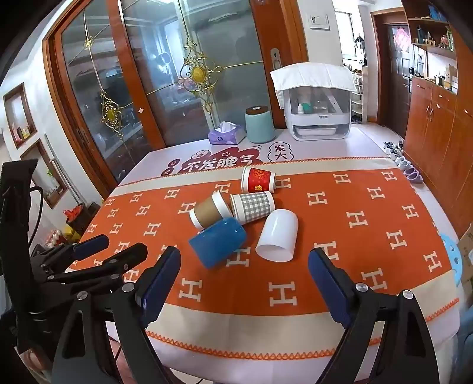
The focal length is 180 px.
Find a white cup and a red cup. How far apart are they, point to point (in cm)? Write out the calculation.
White cup: at (276, 243), depth ≈ 30.1 cm
Red cup: at (255, 180), depth ≈ 45.0 cm
Gap across the image ≈ 12.7 cm
Depth gap = 45.0 - 30.1 = 14.9 cm
Total distance = √(gap across the image² + depth gap²) = √(12.7² + 14.9²) = 19.6 cm
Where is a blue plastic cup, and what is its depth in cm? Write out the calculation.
Position in the image: (225, 236)
Opposite edges: (197, 255), (242, 227)
Apparent size = √((242 - 197)² + (255 - 227)²) = 53 px
Actual size ≈ 10.3 cm
Distance from the camera = focal length · actual size / apparent size = 180 · 10.3 / 53 = 35.0 cm
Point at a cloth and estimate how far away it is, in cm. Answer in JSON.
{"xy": [291, 76], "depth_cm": 49.7}
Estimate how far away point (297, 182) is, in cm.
49.4
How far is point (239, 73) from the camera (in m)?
0.675
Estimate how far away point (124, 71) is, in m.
0.606
